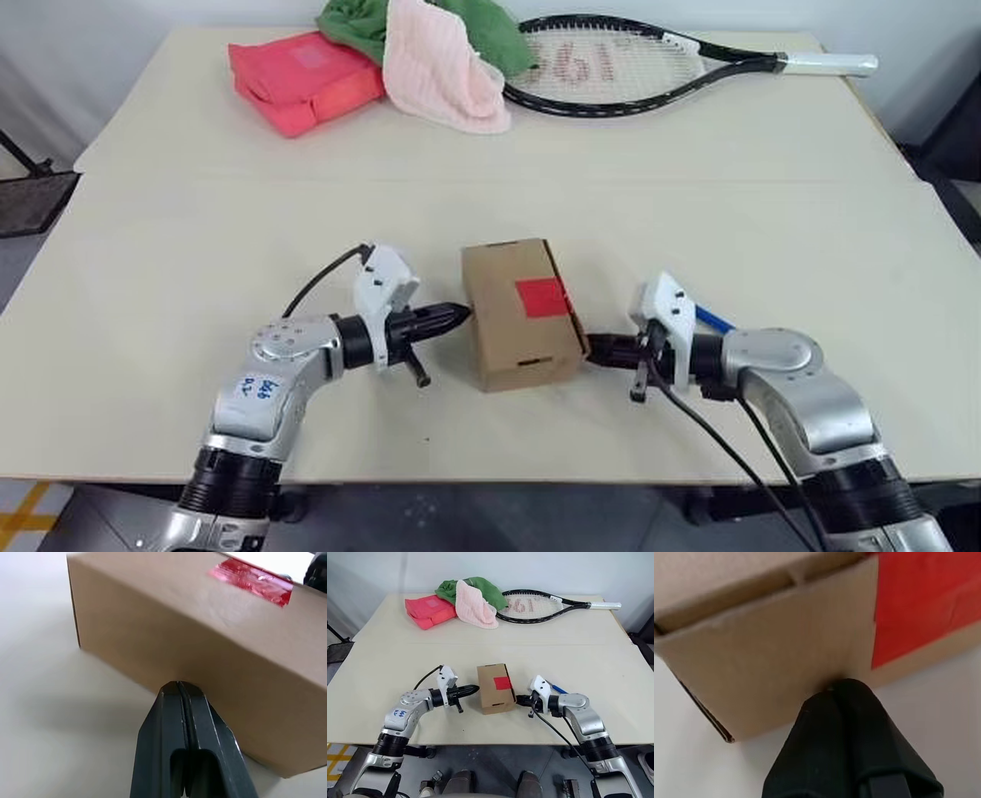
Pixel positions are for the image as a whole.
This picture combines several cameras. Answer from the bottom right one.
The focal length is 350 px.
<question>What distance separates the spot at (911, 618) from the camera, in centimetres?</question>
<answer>Roughly 8.7 cm</answer>
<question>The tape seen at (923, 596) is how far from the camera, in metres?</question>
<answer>Roughly 0.081 m</answer>
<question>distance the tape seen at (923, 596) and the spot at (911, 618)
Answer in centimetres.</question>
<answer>Roughly 0.7 cm</answer>
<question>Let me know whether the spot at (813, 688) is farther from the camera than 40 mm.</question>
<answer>Yep</answer>
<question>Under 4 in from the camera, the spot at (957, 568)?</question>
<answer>Yep</answer>
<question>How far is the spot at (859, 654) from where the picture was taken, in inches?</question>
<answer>Roughly 3.5 in</answer>
